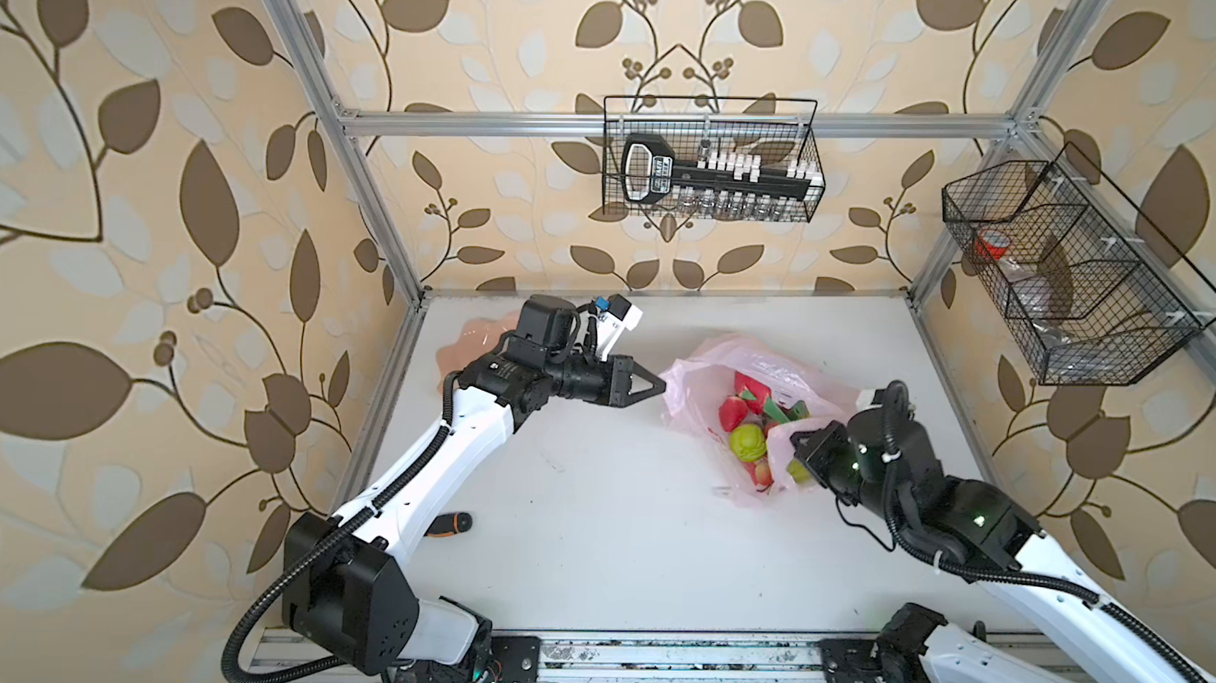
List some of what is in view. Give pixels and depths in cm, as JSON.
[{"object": "black socket tool set", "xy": [772, 192], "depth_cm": 86.6}, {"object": "red capped plastic bottle", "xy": [987, 240], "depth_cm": 88.7}]
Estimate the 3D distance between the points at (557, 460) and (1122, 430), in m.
0.857
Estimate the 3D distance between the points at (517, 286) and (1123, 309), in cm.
108.2
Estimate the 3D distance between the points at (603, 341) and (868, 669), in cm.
59.7
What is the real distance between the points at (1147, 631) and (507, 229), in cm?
109.6
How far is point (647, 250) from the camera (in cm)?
116.9
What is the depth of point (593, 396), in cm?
67.0
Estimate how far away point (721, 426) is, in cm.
95.6
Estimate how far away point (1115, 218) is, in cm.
74.7
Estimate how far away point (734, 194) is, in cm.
88.1
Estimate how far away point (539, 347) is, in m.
0.605
